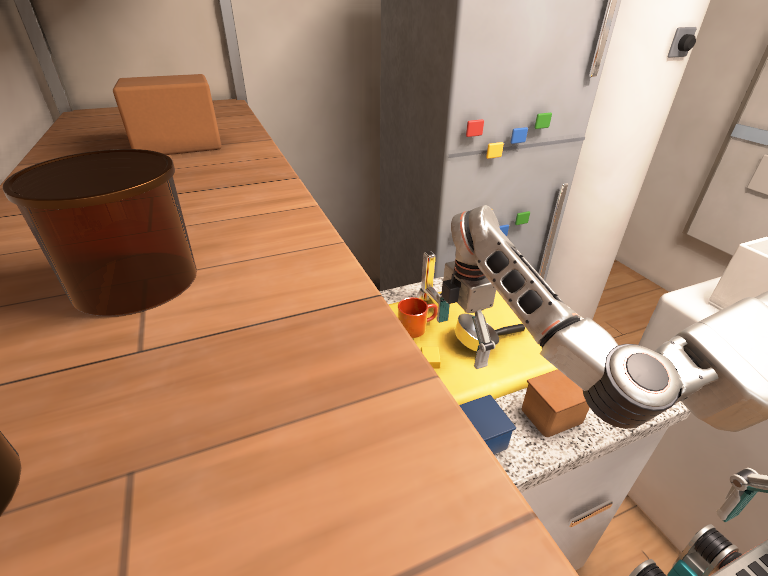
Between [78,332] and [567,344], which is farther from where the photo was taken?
[567,344]

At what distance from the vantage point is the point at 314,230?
0.64m

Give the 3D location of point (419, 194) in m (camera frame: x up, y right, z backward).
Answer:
(0.360, 0.137, -1.638)

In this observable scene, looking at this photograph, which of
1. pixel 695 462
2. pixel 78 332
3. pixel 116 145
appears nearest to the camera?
pixel 78 332

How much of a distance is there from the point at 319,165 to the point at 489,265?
1703mm

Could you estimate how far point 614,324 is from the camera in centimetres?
258.6

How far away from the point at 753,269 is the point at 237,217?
4.460ft

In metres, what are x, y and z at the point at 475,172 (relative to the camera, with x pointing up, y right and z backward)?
(0.402, 0.319, -1.480)

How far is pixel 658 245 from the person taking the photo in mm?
2877

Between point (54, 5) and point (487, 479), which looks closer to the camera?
point (487, 479)

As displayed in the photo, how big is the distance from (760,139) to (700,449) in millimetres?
1718

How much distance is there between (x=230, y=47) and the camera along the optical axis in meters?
1.33

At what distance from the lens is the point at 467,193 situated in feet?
4.97

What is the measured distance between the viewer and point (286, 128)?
2061mm

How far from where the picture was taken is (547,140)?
5.011 feet

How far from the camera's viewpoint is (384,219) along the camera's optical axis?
2046 millimetres

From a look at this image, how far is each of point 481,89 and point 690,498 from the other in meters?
1.51

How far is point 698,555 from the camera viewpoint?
114.8 centimetres

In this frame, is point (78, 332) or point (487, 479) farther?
point (78, 332)

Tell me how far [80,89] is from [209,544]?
146.8 cm

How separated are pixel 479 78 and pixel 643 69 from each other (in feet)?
2.74

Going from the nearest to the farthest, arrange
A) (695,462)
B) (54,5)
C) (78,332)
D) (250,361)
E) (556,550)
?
(556,550)
(250,361)
(78,332)
(54,5)
(695,462)

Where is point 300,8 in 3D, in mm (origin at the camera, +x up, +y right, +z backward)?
(1198, -358, -1822)
